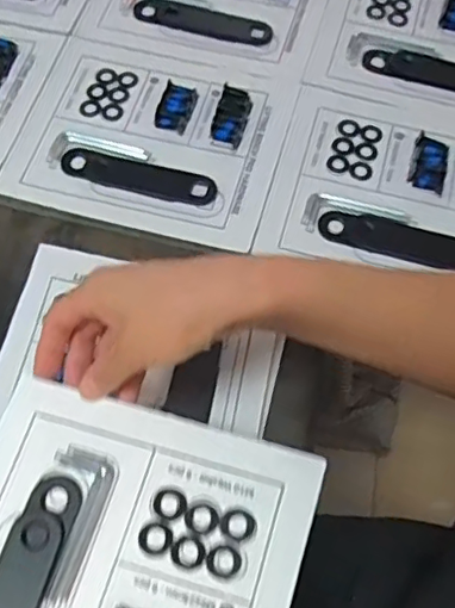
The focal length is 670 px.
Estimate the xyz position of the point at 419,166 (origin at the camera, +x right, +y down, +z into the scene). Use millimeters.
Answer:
(163, -114, 588)

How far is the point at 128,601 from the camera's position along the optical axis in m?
0.342

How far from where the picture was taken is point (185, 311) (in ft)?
1.140

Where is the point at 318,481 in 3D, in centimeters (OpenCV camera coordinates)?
(5.1, 10.1, 37.4)

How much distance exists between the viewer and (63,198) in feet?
1.858

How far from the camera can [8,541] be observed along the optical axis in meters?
0.354

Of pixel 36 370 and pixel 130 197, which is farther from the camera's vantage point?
pixel 130 197

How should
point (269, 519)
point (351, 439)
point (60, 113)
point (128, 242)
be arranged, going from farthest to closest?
point (351, 439) → point (60, 113) → point (128, 242) → point (269, 519)

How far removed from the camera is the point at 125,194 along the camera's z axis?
56.8 cm

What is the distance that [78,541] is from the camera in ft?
1.174

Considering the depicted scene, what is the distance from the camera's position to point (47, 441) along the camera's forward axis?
1.269 ft

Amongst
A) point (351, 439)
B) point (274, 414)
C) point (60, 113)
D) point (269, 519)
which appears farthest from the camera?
point (351, 439)

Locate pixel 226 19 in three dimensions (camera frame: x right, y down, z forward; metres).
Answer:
(-0.002, -0.269, 0.670)

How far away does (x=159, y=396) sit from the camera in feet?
1.528

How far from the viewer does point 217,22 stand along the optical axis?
0.669 metres

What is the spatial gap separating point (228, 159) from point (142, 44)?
0.520ft

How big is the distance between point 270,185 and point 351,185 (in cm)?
6.8

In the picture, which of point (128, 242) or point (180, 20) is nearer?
point (128, 242)

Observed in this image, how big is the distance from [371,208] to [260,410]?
208 millimetres

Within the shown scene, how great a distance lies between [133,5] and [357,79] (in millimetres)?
231

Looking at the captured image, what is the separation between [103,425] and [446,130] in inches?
16.19

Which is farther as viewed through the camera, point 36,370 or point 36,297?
point 36,297

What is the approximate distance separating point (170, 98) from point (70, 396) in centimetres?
32.3
